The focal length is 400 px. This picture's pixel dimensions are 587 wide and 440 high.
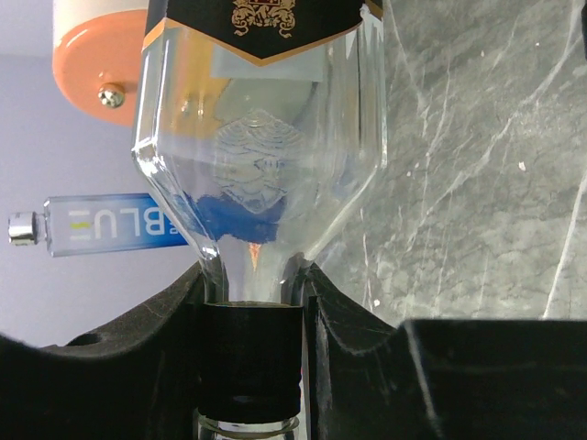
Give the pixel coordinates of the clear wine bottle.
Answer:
[260, 137]

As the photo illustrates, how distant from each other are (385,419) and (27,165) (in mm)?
848

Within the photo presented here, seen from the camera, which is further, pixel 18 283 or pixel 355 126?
pixel 18 283

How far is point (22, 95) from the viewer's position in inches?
28.48

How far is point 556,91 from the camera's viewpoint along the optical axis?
21.1 centimetres

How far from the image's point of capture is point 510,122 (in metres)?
0.235

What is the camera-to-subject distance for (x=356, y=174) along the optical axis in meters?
0.103

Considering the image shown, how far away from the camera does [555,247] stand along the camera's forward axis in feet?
0.713

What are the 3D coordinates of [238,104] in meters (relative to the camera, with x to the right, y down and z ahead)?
(-0.014, -0.028, 0.096)

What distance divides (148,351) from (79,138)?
2.675ft

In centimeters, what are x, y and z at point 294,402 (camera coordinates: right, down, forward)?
(0.0, 5.1, 11.0)

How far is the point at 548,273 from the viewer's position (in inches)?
8.72

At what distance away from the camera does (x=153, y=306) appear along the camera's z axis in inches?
3.68

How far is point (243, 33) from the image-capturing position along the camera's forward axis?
0.095 metres

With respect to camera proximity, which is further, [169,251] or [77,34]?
[169,251]

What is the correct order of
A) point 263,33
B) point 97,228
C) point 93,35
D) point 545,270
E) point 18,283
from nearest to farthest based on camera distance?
point 263,33, point 545,270, point 93,35, point 97,228, point 18,283
